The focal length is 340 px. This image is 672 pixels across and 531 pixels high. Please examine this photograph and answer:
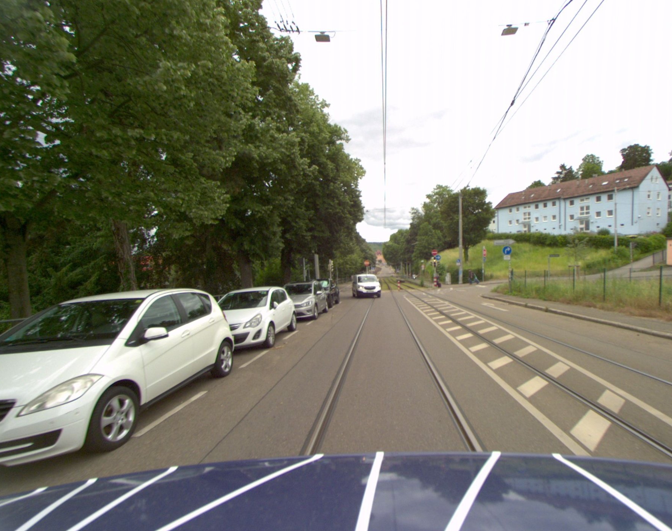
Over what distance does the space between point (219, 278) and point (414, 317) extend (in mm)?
16265

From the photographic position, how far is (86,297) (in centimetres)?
2086

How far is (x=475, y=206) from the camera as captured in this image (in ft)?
172

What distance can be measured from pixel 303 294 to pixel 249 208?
4694 mm

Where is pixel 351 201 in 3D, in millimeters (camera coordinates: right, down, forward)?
(1294, -4583, 24976)

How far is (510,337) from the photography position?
26.6 feet

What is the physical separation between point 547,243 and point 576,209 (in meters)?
13.7

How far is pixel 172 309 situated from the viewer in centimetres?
527

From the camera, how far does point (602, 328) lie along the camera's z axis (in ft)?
30.2

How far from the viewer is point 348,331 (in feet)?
35.5

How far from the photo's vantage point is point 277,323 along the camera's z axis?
9.25m

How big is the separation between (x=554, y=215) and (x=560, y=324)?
66992 mm

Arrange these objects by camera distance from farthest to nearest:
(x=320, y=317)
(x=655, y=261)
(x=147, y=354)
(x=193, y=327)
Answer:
(x=655, y=261), (x=320, y=317), (x=193, y=327), (x=147, y=354)

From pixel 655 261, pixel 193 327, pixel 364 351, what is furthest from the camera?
pixel 655 261

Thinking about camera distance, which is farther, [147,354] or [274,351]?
[274,351]

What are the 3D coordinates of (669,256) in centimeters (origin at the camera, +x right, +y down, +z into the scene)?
(3559, -101, 3238)

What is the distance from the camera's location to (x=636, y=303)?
10.5m

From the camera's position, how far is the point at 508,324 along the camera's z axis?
33.2 feet

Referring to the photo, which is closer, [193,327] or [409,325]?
[193,327]

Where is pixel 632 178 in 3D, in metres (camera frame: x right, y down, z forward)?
(49.46, -14.59, 51.84)

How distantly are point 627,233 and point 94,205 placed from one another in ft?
216

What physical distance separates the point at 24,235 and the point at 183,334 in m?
5.52

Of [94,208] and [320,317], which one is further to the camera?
[320,317]
